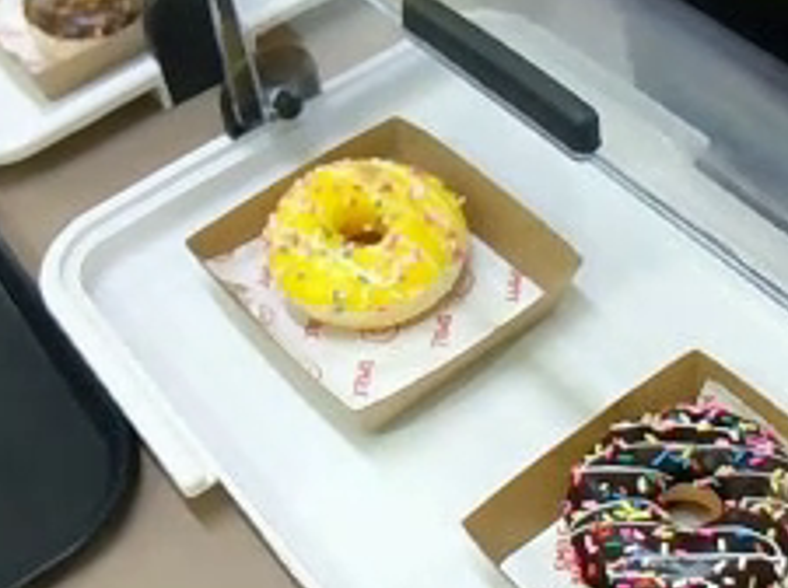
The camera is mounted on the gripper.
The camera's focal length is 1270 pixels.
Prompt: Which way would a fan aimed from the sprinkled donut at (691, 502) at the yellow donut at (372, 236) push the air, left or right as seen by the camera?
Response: left

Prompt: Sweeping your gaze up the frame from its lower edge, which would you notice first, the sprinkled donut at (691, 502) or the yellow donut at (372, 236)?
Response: the sprinkled donut

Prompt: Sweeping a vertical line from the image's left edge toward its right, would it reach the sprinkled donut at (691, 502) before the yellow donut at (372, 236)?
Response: no

